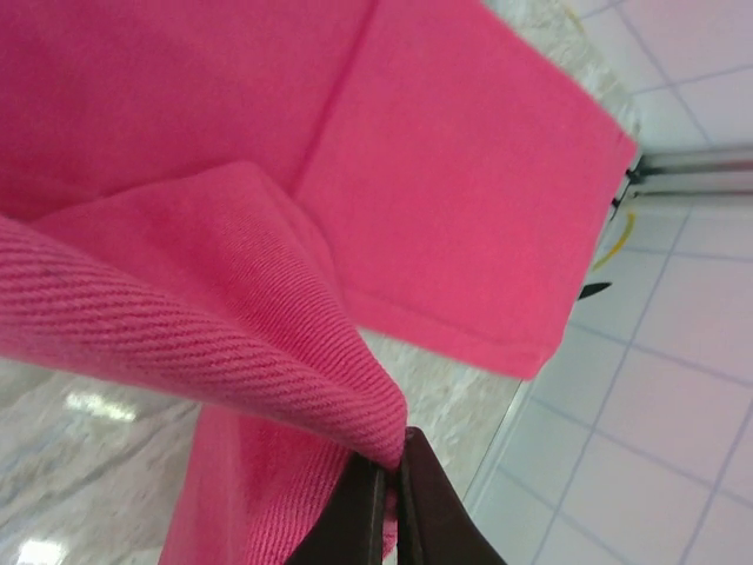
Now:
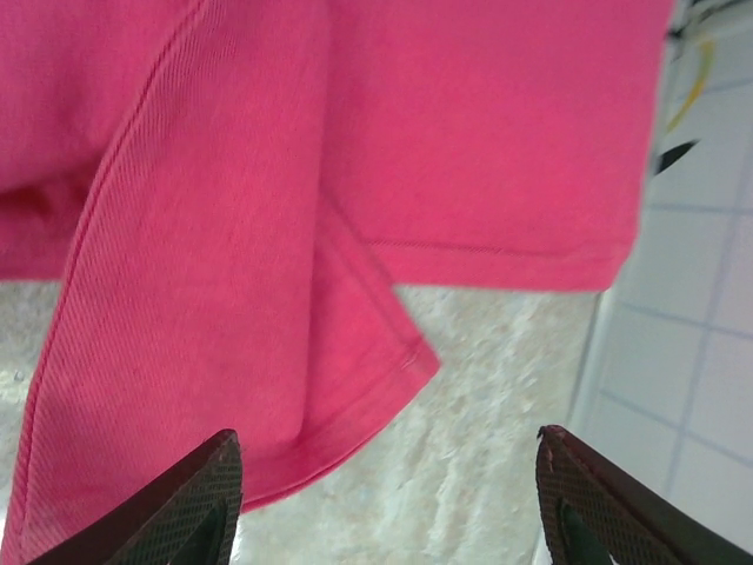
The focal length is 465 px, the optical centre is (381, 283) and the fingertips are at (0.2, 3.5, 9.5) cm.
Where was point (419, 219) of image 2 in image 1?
[410, 287]
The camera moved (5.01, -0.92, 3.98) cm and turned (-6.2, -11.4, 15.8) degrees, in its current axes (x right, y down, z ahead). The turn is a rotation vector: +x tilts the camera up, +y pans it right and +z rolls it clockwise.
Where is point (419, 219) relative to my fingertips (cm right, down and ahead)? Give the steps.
Match in image 1: (410, 287)
Lens distortion: small
Corrected for the turn = (410, 287) rotated by (6.2, 11.4, -15.8) degrees = (498, 215)
Parallax in x = 498 - 419 = 79 px
Pixels from centre = 498 - 381 = 117 px
Depth = (focal length · move right - pixels from centre · move ahead) / parallax = (465 · 5.01 - 117 · 3.98) / 79 = (2329.65 - 465.66) / 79 = 1863.99 / 79 = 23.6 cm
Right of the camera = (x - centre x) · depth / focal length = (419 - 381) · 23.6 / 465 = 1.9 cm
Down from the camera = (y - centre y) · depth / focal length = (219 - 283) · 23.6 / 465 = -3.2 cm
From the fingertips = (right, down, depth) - fingertips = (1.9, -3.2, 23.6) - (0.2, 3.5, 9.5) = (1.7, -6.7, 14.1) cm
Between the fingers? no
